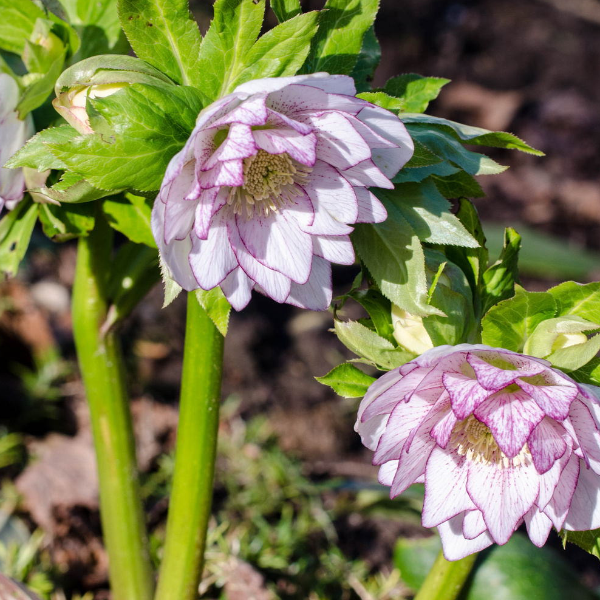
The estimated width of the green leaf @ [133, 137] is 2.4 centimeters.
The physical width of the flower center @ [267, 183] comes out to 2.0 centimeters.
